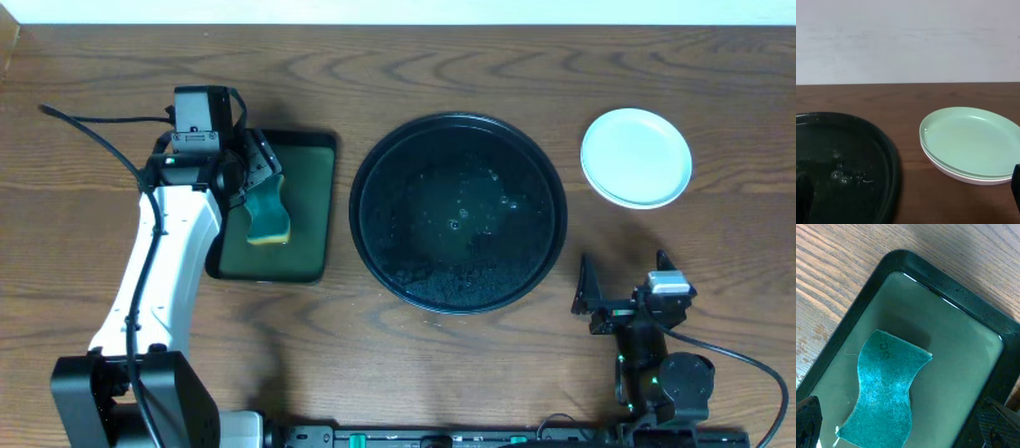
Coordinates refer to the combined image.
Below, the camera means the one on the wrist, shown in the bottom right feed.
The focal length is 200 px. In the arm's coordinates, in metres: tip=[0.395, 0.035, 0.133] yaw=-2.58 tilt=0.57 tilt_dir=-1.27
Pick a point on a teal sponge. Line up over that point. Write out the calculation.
Teal sponge: pixel (887, 392)
Where the gripper would land: (882, 379)
Error right in the image ≈ 0.004 m
Error up in the image ≈ -0.012 m
Image right, in the arm's axes = (cos(yaw), sin(yaw)) = (cos(-2.58), sin(-2.58)) = (-0.846, -0.533)
Image up, in the arm's axes = (-sin(yaw), cos(yaw)) = (0.533, -0.846)
Move = error right × image right + error up × image up = 0.004 × (-0.846, -0.533) + (-0.012) × (0.533, -0.846) = (-0.010, 0.008) m
Goal = tip + move = (0.395, 0.035) + (-0.010, 0.008) = (0.385, 0.043) m
Distance to move = √((-0.010)² + 0.008²) = 0.013 m
Lined up before the move (within 0.02 m)? 0.013 < 0.02, so yes
